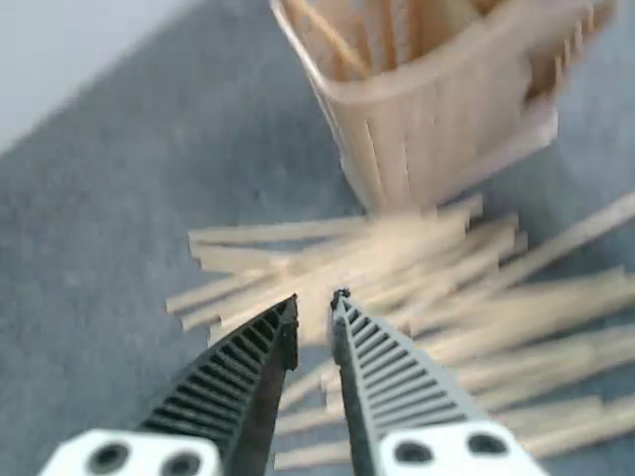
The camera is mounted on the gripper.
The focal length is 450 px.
Question: What distance is the basket seen at [437, 110] from the camera at?
A: 793 millimeters
B: 396 millimeters
C: 99 millimeters
D: 198 millimeters
Answer: D

Question: How far away does the loose chopsticks seen at [397, 258] sit from the point where this was shot?
A: 142 millimeters
B: 299 millimeters
Answer: B

Question: I want to know how far the loose chopsticks seen at [397, 258] is from the basket seen at [437, 110].
A: 302 millimeters
B: 123 millimeters
C: 474 millimeters
D: 193 millimeters
Answer: B

Question: Seen from the camera, which is farther off, the point at [280, 169] or the point at [541, 80]?
A: the point at [280, 169]
B: the point at [541, 80]
Answer: A

Question: From this vantage point, how far off is the point at [151, 335]?
A: 225 millimeters
B: 335 millimeters
Answer: B

Question: Please identify which of the point at [292, 156] and the point at [538, 169] is nearest the camera.
A: the point at [538, 169]
B: the point at [292, 156]
Answer: A

Question: Along the viewing direction, how far away is the point at [81, 346]?
A: 93 millimeters
B: 348 millimeters
C: 180 millimeters
D: 673 millimeters
Answer: B

Question: Give the depth of the point at [455, 277] relative to the camera.
A: 491 millimeters
B: 286 millimeters
Answer: B

